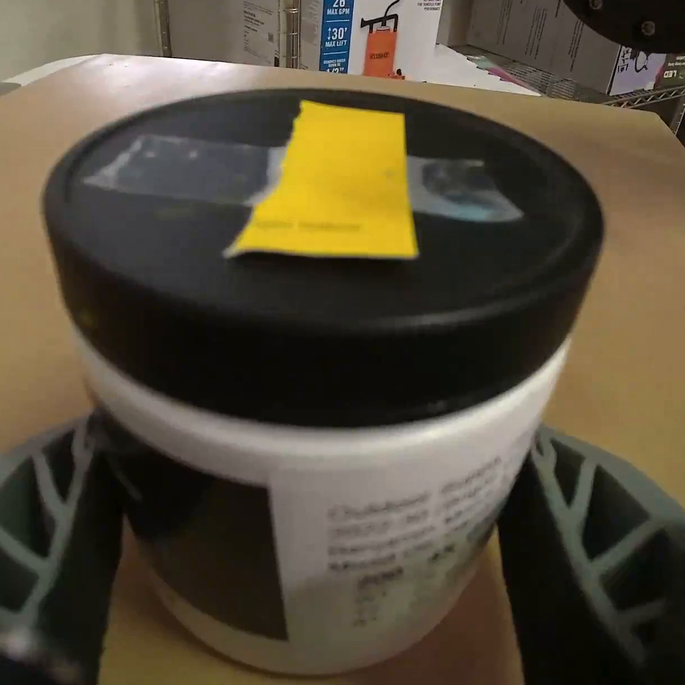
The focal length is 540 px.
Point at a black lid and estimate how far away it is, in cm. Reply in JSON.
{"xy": [261, 337], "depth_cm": 5.2}
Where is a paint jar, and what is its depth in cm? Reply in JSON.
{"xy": [320, 426], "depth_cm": 5.7}
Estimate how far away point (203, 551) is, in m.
0.073
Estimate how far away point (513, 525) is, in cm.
9.0
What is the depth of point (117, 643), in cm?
9.2
